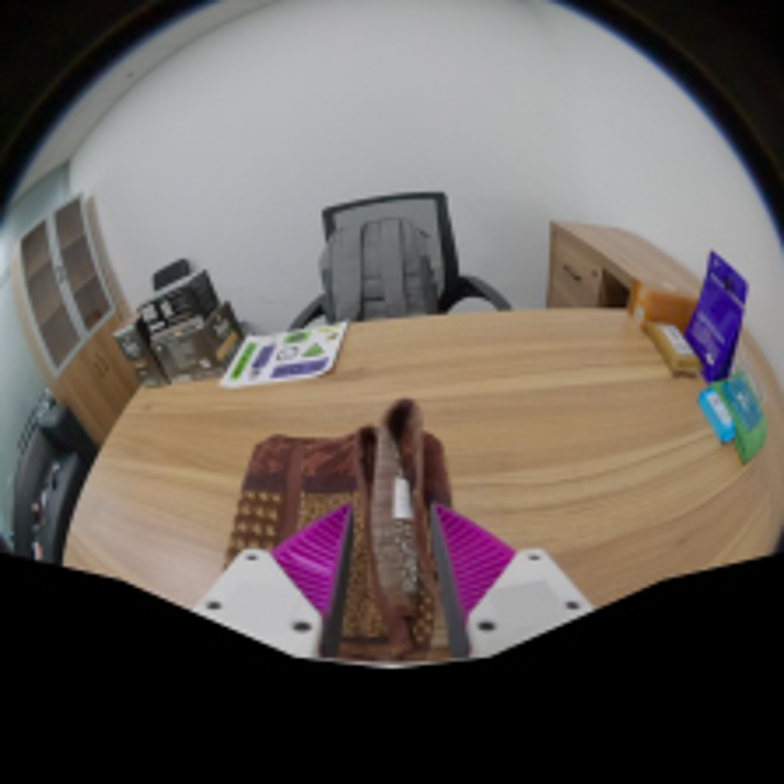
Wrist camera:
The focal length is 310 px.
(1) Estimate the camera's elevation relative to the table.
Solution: About 9.4 inches.
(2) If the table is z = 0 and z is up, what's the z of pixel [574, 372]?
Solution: About 0.0 inches.
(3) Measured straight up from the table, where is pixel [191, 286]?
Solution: About 6.1 inches.
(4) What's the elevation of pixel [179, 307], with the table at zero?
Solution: About 5.3 inches.
